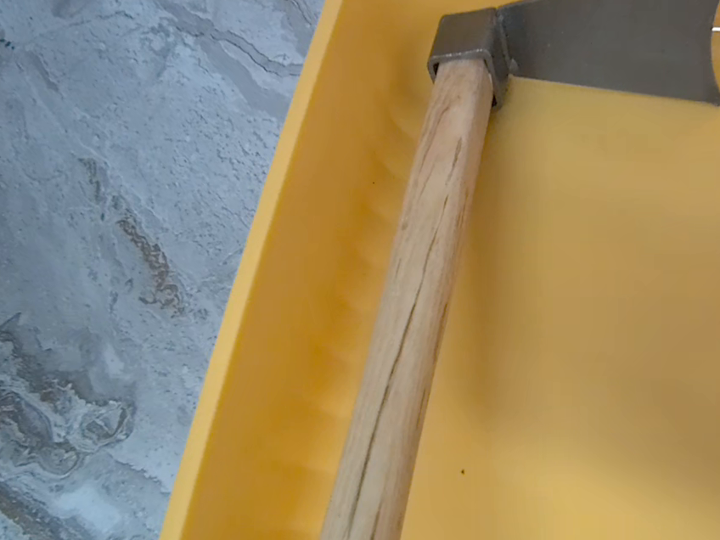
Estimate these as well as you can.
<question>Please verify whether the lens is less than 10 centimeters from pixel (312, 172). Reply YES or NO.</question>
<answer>NO.</answer>
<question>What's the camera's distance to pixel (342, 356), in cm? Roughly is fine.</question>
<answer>24 centimeters from the camera.</answer>
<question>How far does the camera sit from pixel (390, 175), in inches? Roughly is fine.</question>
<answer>Pixel (390, 175) sits about 10 inches away.</answer>
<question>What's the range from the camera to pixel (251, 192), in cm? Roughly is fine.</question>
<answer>Its depth is about 33 centimeters.</answer>
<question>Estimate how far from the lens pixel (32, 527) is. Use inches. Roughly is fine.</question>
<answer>It's 11 inches away.</answer>
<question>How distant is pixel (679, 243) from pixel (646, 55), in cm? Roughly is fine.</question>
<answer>Somewhere around 8 centimeters.</answer>
